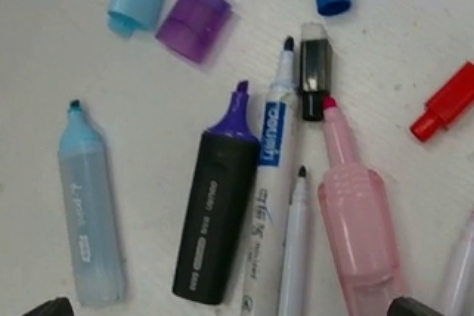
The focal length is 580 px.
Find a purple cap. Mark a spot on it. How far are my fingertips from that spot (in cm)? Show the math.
Where the fingertips would meet: at (229, 288), depth ≈ 14.9 cm
Purple cap: at (194, 18), depth ≈ 26.3 cm
Ahead = object depth − fingertip depth = 26.3 − 14.9 = 11.4 cm
Right of the fingertips ≈ -1.7 cm
Down from the fingertips ≈ -10.9 cm
Straight-line distance = √(ahead² + right² + down²) = √(11.4² + (-1.7)² + (-10.9)²) = 15.9 cm
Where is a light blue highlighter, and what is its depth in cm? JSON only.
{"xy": [90, 217], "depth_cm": 27.4}
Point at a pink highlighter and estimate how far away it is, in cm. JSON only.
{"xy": [359, 231], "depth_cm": 22.8}
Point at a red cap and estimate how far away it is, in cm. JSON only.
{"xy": [457, 99], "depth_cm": 22.3}
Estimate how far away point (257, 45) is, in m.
0.266
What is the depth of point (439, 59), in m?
0.238
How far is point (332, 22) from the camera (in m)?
0.255
